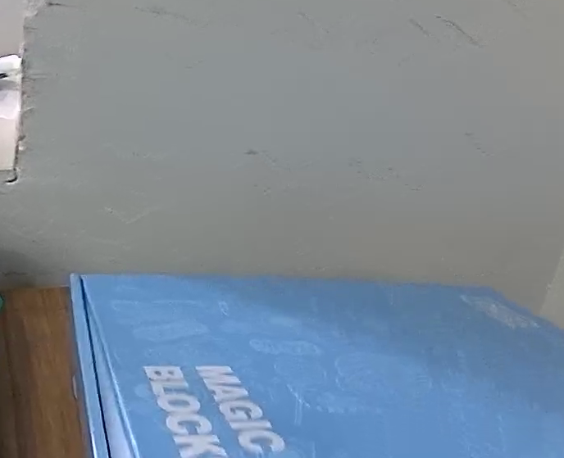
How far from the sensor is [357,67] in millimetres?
511

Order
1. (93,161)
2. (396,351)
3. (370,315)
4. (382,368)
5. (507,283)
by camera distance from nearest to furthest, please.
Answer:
1. (382,368)
2. (396,351)
3. (370,315)
4. (93,161)
5. (507,283)

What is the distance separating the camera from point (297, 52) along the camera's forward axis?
488 mm

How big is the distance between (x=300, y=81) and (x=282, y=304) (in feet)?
0.76

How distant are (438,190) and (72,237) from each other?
1.115ft

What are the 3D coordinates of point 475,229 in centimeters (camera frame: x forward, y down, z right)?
(62.1, -0.7, 20.2)

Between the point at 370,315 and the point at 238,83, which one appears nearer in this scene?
the point at 370,315

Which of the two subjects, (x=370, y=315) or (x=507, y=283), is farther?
(x=507, y=283)

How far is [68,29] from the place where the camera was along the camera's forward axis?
1.382 ft

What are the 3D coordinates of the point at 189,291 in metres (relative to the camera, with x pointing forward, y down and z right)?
(0.337, 0.034, -0.051)

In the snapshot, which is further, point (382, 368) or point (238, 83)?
point (238, 83)

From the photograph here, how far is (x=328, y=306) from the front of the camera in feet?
1.14

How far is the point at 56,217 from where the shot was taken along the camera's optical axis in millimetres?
470

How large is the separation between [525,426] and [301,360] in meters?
0.10

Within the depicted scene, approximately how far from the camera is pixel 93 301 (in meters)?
0.30

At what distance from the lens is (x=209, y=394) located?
21.4cm

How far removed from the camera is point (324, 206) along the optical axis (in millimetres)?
549

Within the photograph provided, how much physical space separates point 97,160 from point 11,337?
0.523 feet

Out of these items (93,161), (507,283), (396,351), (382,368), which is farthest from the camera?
(507,283)

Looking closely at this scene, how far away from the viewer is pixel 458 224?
0.61 meters

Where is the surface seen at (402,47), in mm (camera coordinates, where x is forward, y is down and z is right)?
(518, -162, 108)

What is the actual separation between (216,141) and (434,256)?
257mm

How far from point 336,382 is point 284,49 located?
31.7cm
